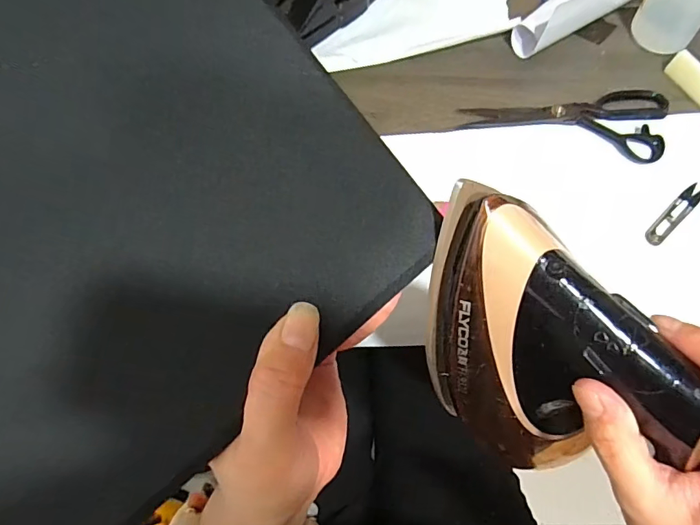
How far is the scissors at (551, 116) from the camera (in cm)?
55.2
